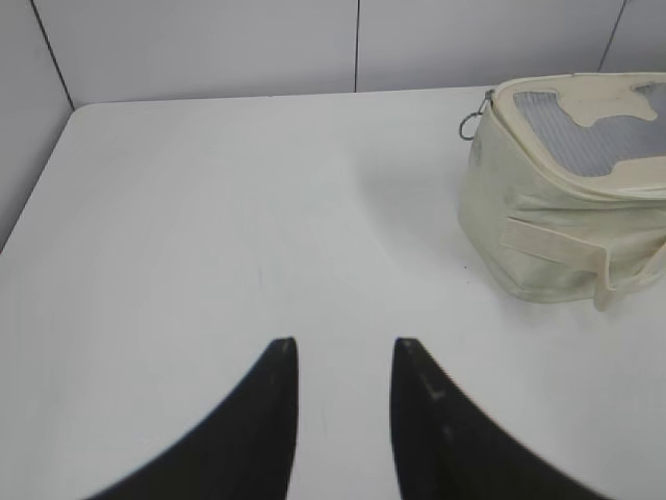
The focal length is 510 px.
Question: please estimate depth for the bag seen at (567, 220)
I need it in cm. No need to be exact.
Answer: I'd estimate 34 cm.

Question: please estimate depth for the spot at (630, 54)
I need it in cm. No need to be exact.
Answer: Roughly 69 cm from the viewpoint.

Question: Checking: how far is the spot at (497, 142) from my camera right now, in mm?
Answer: Looks like 359 mm.

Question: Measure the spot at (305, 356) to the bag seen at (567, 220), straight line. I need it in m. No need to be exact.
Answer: Close to 0.20 m.

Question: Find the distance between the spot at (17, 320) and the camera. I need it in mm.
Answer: Close to 386 mm.

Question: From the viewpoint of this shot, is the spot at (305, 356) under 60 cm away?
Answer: yes

